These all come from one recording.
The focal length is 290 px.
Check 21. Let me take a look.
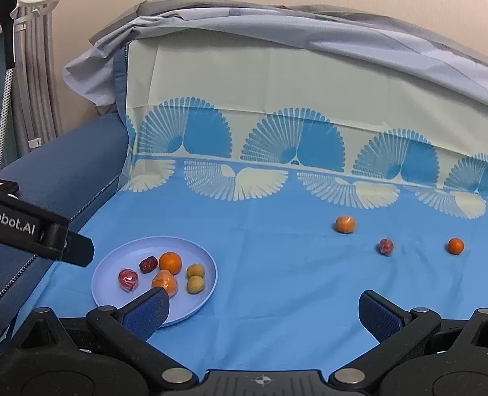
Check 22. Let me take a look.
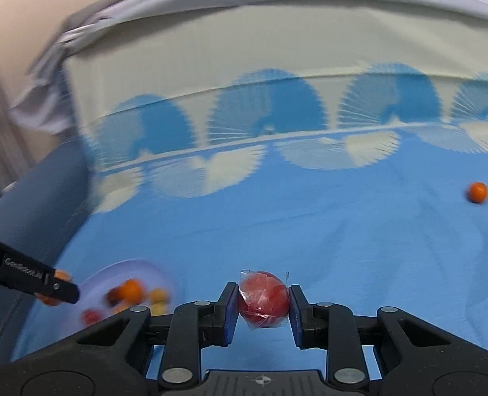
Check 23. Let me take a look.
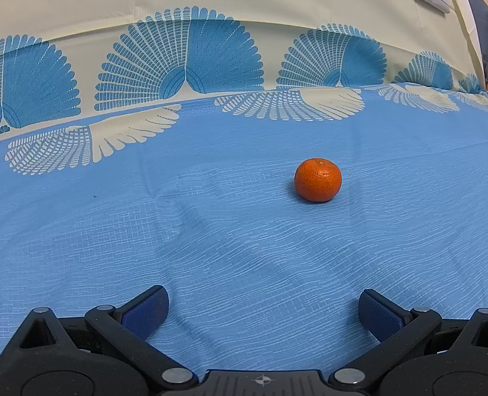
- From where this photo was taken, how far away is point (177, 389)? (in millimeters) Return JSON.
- {"estimate_mm": 52}
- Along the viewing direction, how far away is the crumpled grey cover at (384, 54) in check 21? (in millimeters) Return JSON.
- {"estimate_mm": 647}
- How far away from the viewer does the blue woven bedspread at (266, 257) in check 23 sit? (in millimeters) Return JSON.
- {"estimate_mm": 168}
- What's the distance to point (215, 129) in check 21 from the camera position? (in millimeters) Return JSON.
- {"estimate_mm": 769}
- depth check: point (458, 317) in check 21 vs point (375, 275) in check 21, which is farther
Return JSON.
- {"estimate": "point (375, 275) in check 21"}
